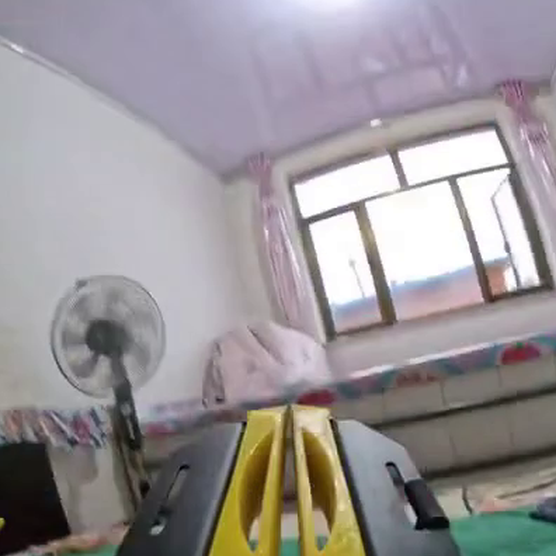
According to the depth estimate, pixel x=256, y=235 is 4.64 metres from the camera.
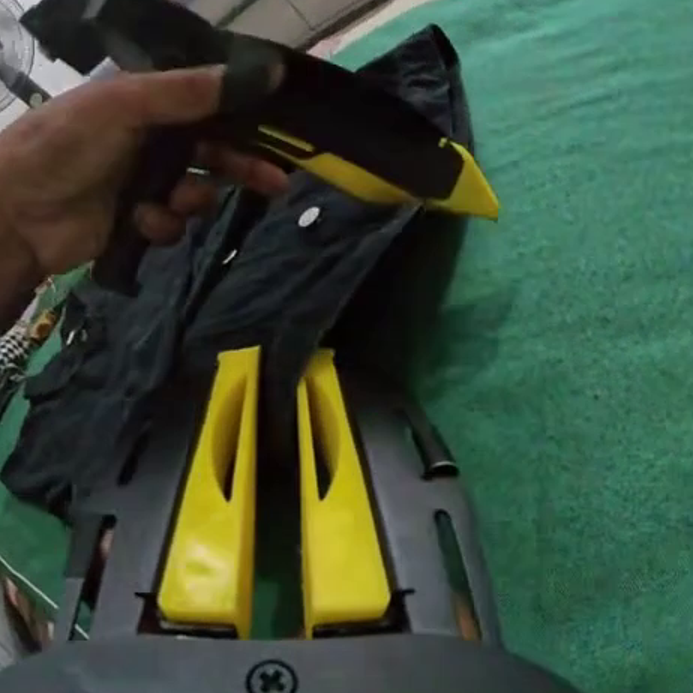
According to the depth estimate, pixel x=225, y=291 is 0.40 metres from the camera.
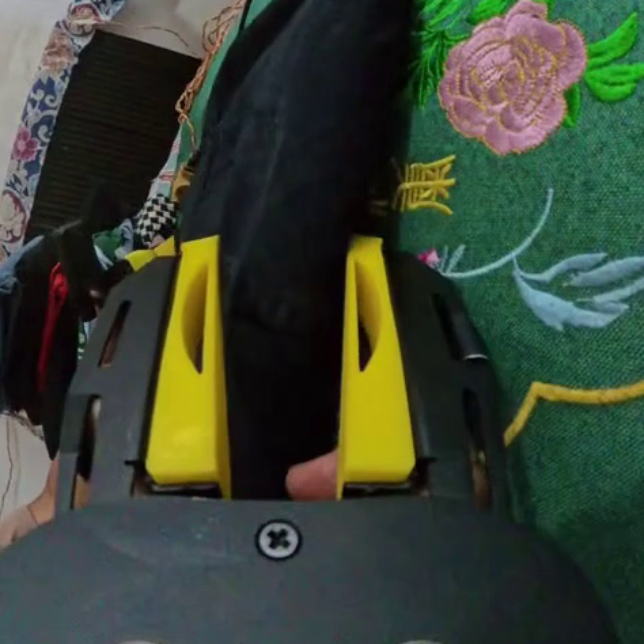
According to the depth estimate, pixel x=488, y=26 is 0.13 metres from the camera.
